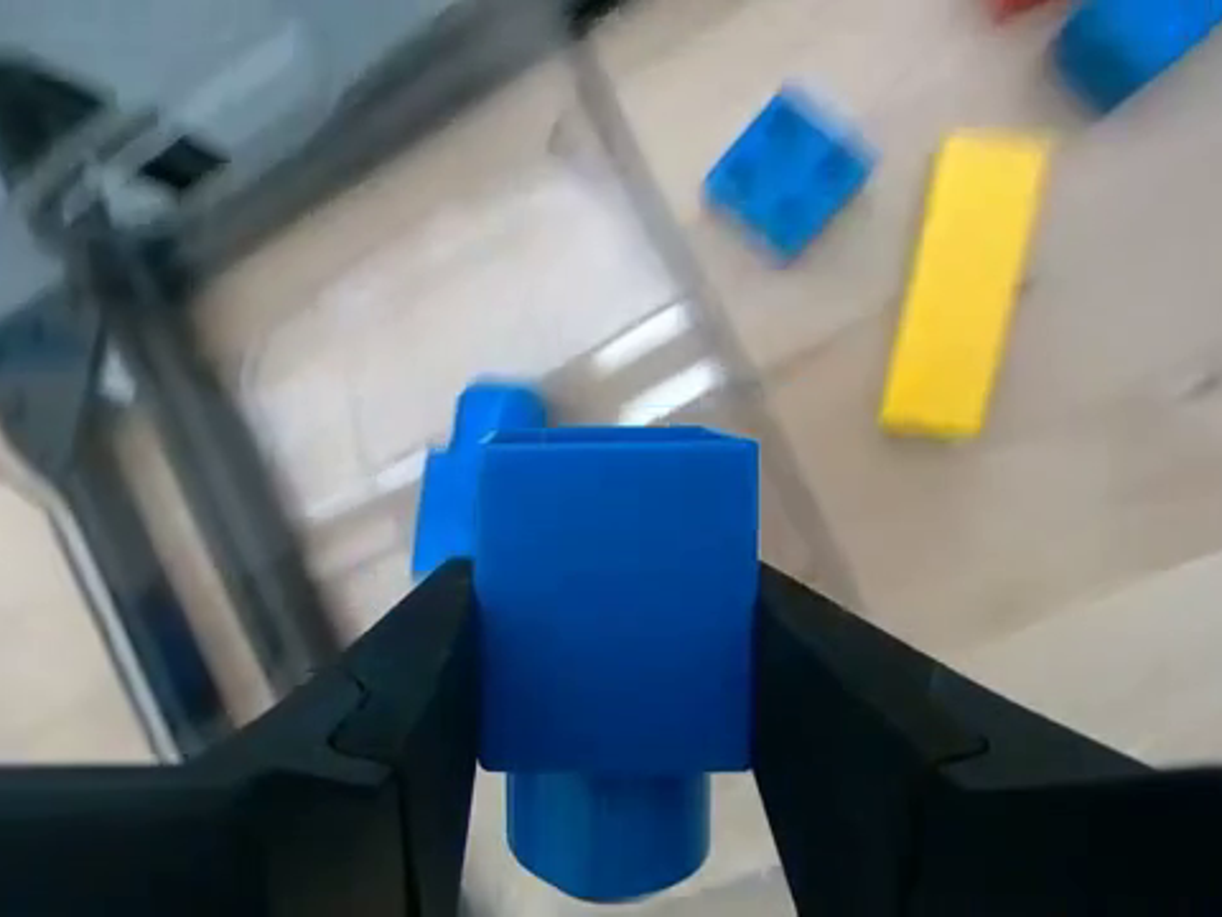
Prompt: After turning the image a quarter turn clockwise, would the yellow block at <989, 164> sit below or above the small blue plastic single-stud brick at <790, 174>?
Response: Below

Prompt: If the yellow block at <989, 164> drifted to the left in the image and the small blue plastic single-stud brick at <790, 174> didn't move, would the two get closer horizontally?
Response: Yes

